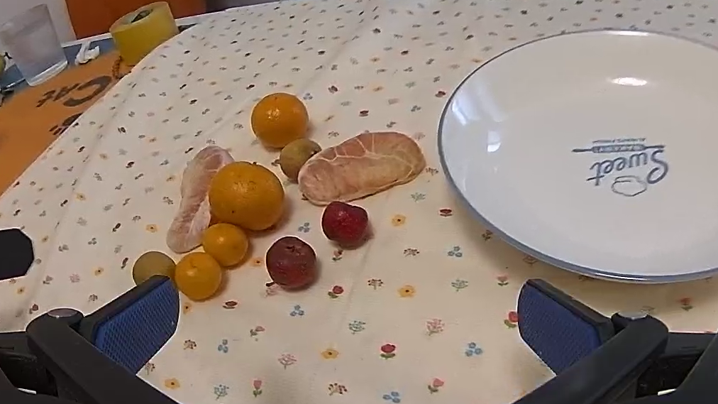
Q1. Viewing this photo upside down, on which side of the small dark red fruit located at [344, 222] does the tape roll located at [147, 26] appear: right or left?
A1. Right.

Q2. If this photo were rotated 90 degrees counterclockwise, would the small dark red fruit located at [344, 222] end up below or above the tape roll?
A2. Above.

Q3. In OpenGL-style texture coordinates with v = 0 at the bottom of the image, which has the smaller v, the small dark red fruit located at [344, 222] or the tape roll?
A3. The small dark red fruit.

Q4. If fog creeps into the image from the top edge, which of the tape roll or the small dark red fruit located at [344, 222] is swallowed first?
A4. The tape roll.

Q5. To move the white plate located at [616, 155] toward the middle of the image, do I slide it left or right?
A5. Left.

